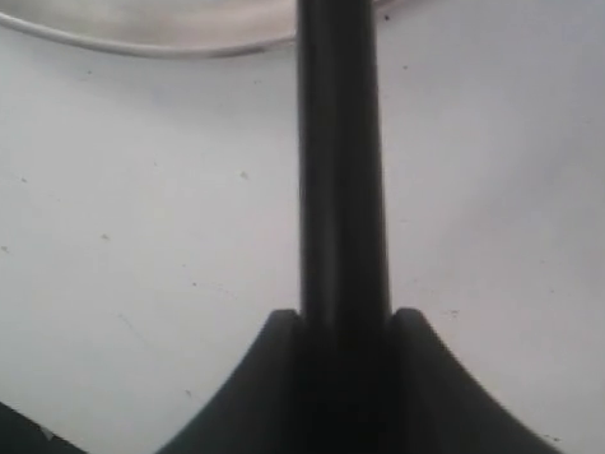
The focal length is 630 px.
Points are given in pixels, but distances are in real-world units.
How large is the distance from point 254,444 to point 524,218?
156mm

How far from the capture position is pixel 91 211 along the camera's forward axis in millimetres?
214

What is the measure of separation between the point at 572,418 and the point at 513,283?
73 millimetres

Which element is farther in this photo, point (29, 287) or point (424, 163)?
point (29, 287)

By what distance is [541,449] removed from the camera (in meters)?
0.075

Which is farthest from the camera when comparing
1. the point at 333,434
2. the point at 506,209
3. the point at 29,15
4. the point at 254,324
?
the point at 254,324

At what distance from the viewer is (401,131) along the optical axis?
19.7 centimetres

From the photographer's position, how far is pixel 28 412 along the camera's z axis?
0.257 metres

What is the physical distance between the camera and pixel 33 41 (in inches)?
7.42

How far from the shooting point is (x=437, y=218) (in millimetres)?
212

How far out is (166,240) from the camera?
21.9 centimetres

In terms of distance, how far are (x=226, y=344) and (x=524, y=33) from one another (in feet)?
0.492

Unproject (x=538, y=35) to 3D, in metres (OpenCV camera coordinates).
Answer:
(0.070, -0.057, 0.181)

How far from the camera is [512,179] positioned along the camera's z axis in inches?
8.03

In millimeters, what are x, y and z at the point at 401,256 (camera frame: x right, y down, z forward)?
(35, 11, 220)

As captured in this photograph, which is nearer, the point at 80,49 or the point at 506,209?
the point at 80,49

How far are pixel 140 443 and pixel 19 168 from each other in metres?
0.123

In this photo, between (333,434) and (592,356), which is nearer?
(333,434)

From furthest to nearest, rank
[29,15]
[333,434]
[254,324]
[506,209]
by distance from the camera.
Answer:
[254,324] > [506,209] > [29,15] > [333,434]

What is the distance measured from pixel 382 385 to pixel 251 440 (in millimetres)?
28

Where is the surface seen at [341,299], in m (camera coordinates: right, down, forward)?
(0.006, 0.012, 0.101)

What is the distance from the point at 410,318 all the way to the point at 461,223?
105 mm

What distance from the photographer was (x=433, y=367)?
0.098 metres
